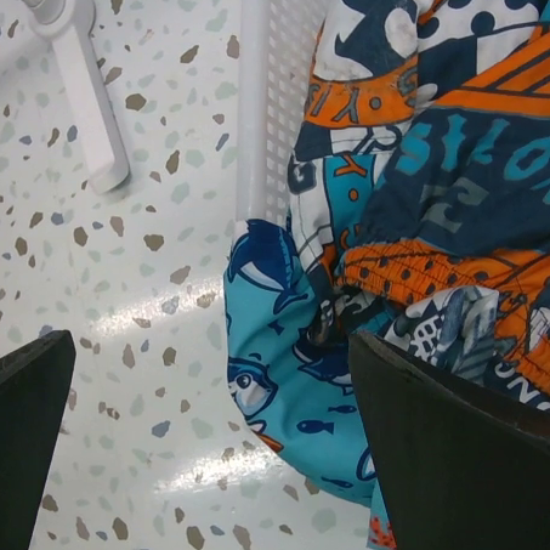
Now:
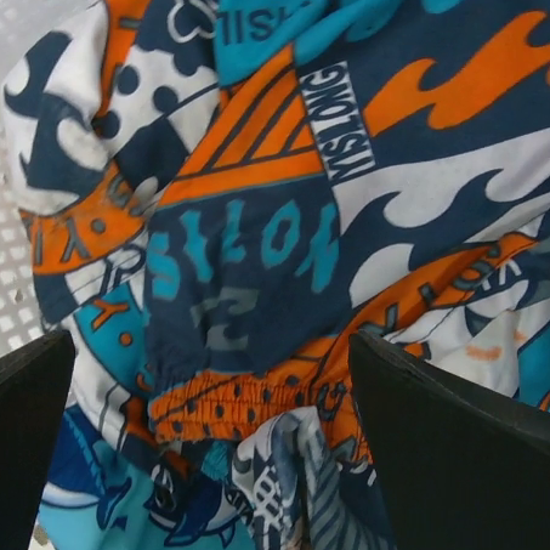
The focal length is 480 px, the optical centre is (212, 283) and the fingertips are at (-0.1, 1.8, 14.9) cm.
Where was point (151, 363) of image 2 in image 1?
[362, 223]
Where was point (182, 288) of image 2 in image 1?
[425, 168]
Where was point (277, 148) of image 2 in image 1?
out of view
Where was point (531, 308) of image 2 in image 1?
out of view
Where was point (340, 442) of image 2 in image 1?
[502, 337]
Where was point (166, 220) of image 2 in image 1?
[434, 116]
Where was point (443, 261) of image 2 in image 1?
out of view
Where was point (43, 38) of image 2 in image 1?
out of view
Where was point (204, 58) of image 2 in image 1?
out of view
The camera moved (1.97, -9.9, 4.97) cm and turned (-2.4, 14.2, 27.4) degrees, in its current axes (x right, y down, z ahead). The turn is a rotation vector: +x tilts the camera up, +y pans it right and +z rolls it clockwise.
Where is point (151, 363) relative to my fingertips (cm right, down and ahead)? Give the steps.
Same point in image 1: (362, 223)
Lens distortion: small
Corrected for the turn = (362, 223) rotated by (2.4, -14.2, -27.4) degrees = (196, 172)
Parallax in y = 172 - 363 = -191 px
Pixels from centre = 172 - 283 = -111 px
Depth = (focal length × move down - pixels from centre × move ahead) / parallax = (480 × (-9.9) - (-111) × 4.97) / (-191) = (-4752 - (-551.67)) / (-191) = -4200.33 / (-191) = 22.0 cm
Right of the camera = (x - centre x) × depth / focal length = (151 - 212) × 22.0 / 480 = -2.8 cm
Down from the camera = (y - centre y) × depth / focal length = (363 - 283) × 22.0 / 480 = 3.7 cm
Offset = (right, down, depth) - fingertips = (-2.8, 3.7, 22.0) - (-0.1, 1.8, 14.9) = (-2.7, 1.9, 7.1) cm
Between the fingers? no
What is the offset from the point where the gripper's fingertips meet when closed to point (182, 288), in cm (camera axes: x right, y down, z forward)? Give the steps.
Same point in image 1: (425, 168)
Lens distortion: small
Corrected for the turn = (425, 168) rotated by (2.4, -14.2, -27.4) degrees = (225, 100)
Parallax in y = 100 - 288 = -188 px
Pixels from centre = 100 - 283 = -183 px
Depth = (focal length × move down - pixels from centre × move ahead) / parallax = (480 × (-9.9) - (-183) × 4.97) / (-188) = (-4752 - (-909.51)) / (-188) = -3842.49 / (-188) = 20.4 cm
Right of the camera = (x - centre x) × depth / focal length = (182 - 212) × 20.4 / 480 = -1.3 cm
Down from the camera = (y - centre y) × depth / focal length = (288 - 283) × 20.4 / 480 = 0.2 cm
Offset = (right, down, depth) - fingertips = (-1.3, 0.2, 20.4) - (-0.1, 1.8, 14.9) = (-1.2, -1.6, 5.5) cm
Between the fingers? no
